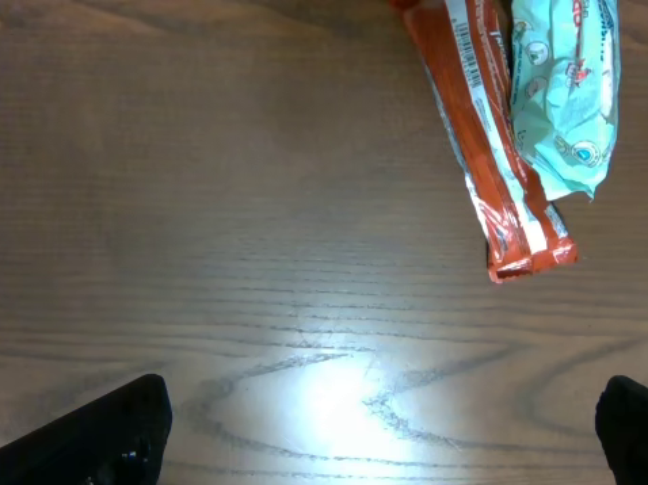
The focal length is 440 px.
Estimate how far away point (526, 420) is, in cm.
29.4
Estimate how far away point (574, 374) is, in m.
0.291
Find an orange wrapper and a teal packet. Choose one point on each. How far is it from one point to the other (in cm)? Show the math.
Orange wrapper: pixel (452, 26), depth ~ 21.3 cm
Teal packet: pixel (565, 29), depth ~ 20.3 cm
Difference across the image ~ 5.2 cm
Depth difference = 21.3 - 20.3 = 1.0 cm
Total distance = sqrt(difference across the image**2 + depth difference**2) = sqrt(5.2**2 + 1.0**2) = 5.3 cm
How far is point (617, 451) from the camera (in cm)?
8.7
